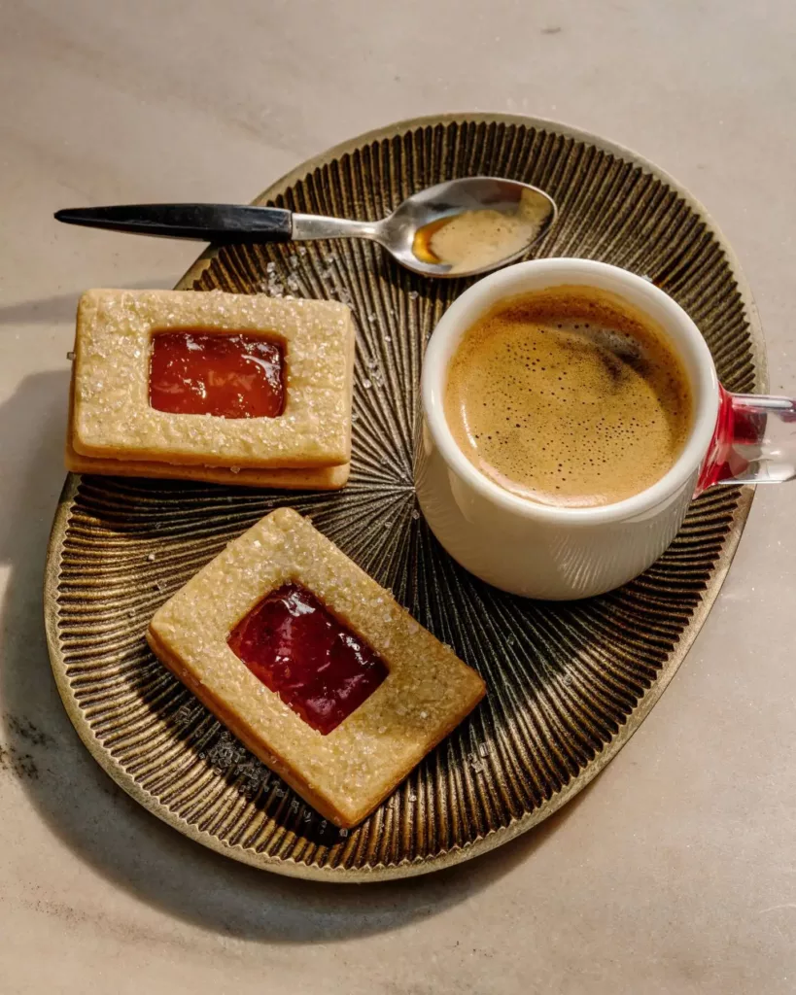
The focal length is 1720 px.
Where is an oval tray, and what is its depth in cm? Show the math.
Pixel: (386, 532)
Endpoints: (219, 848), (625, 151)
Apparent size = sqrt((625 - 219)**2 + (848 - 151)**2) = 807 px
True size ~ 18.6 cm
Depth = focal length * true size / apparent size = 1720 * 18.6 / 807 = 39.6 cm
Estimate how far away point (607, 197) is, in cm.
42.1
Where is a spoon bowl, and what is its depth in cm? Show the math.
Pixel: (458, 206)
Endpoints: (376, 240), (551, 200)
Apparent size = sqrt((551 - 376)**2 + (240 - 200)**2) = 180 px
True size ~ 4.4 cm
Depth = focal length * true size / apparent size = 1720 * 4.4 / 180 = 42.0 cm
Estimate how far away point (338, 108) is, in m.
0.475
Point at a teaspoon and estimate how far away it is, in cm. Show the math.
Pixel: (406, 232)
Endpoints: (55, 216), (549, 228)
Apparent size = sqrt((549 - 55)**2 + (228 - 216)**2) = 494 px
True size ~ 12.1 cm
Depth = focal length * true size / apparent size = 1720 * 12.1 / 494 = 42.1 cm
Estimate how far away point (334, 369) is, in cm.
39.9
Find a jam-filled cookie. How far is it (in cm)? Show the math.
Pixel: (315, 667)
Endpoints: (201, 571), (422, 756)
Apparent size = sqrt((422 - 201)**2 + (756 - 571)**2) = 288 px
True size ~ 6.4 cm
Depth = focal length * true size / apparent size = 1720 * 6.4 / 288 = 38.2 cm
